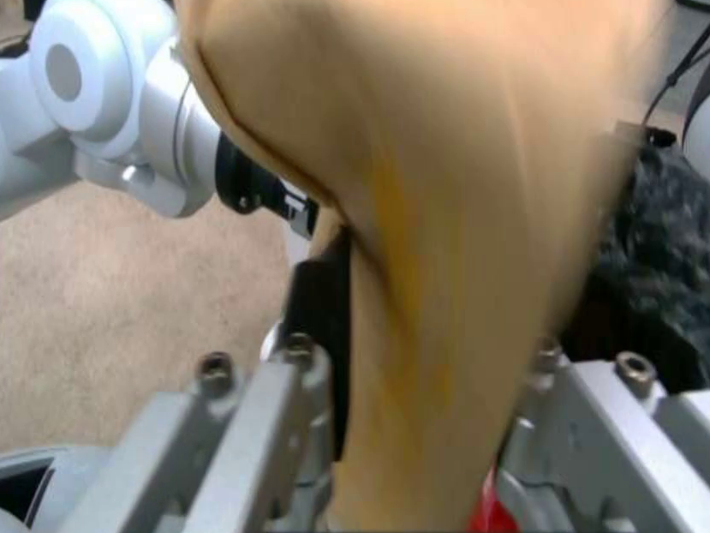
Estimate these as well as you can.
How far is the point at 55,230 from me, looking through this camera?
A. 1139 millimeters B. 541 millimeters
A.
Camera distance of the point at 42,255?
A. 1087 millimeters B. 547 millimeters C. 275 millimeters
A.
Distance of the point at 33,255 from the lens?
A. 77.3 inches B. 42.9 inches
B.
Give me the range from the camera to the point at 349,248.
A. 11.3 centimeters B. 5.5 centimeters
A.
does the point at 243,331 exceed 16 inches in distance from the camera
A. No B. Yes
B.
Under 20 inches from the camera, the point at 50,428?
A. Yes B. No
B.
